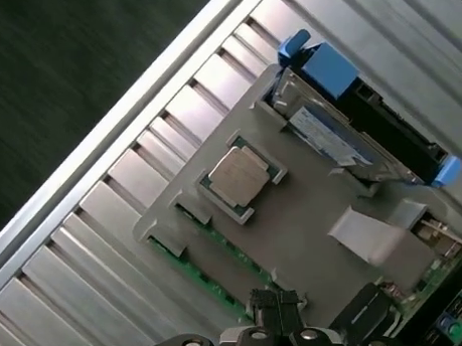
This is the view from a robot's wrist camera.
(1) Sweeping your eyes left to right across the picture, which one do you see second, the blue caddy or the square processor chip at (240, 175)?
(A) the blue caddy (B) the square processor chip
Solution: A
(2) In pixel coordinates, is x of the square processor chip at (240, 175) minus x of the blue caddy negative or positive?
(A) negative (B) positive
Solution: A
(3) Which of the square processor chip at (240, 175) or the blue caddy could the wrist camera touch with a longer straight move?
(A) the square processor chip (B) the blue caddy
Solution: A
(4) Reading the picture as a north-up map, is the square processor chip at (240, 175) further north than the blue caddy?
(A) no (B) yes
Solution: A
